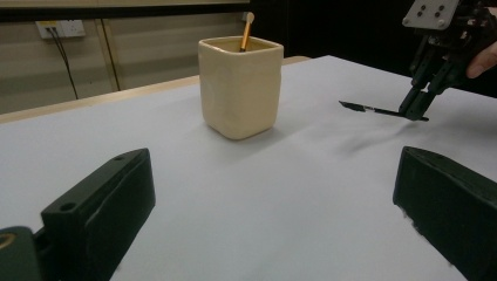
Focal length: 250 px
- I'd like to know the width of the cup at [240, 75]. Answer in mm.
- Roughly 97 millimeters
- distance from camera to the makeup brush at [251, 15] (mm)?
- Roughly 329 millimeters
- Please tell me the depth of the cup at [240, 75] as seen from the camera. Answer in mm.
- Roughly 267 millimeters
- Based on this photo, what's the distance between the cup at [240, 75] and the makeup brush at [251, 15] (mm)?
- Roughly 113 millimeters
